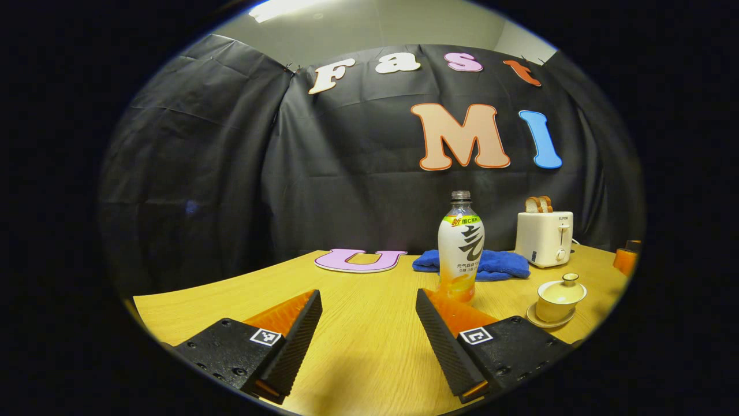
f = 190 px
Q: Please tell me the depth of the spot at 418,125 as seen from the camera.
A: Approximately 66.7 centimeters.
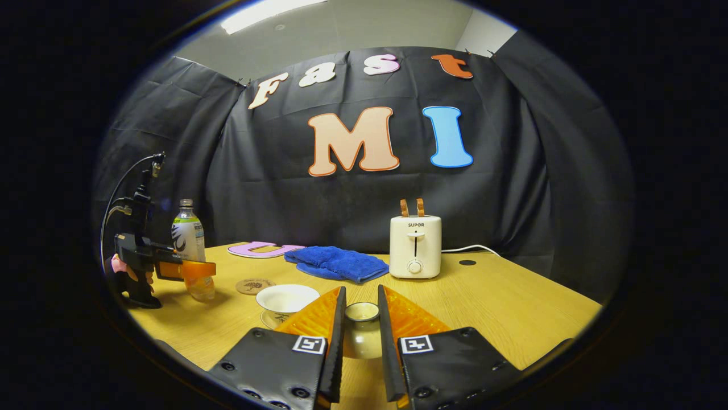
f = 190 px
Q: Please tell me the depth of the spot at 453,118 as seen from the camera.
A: Approximately 60.5 centimeters.
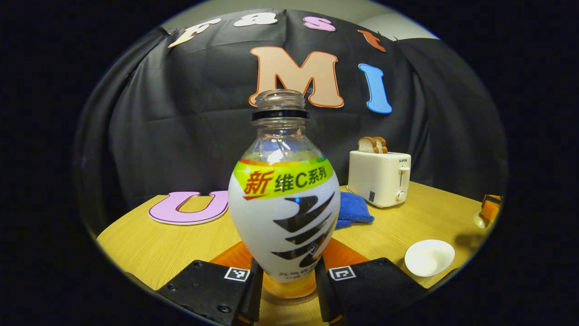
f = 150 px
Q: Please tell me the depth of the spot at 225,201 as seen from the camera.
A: Approximately 47.4 centimeters.
